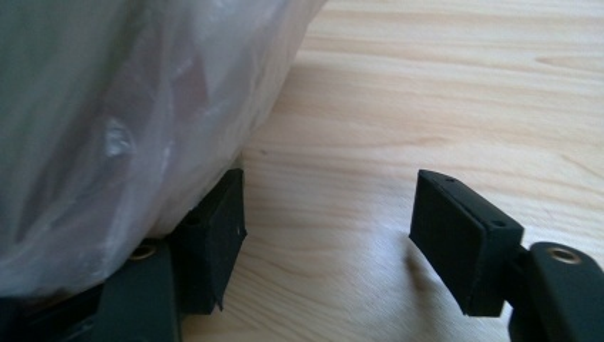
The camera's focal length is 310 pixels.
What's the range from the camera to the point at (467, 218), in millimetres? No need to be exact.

70

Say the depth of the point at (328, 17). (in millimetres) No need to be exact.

203

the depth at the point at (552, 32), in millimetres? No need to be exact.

165

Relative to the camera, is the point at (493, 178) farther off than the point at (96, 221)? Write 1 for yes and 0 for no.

1

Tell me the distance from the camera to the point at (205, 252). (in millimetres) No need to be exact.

68

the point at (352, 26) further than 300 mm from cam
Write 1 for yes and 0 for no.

0

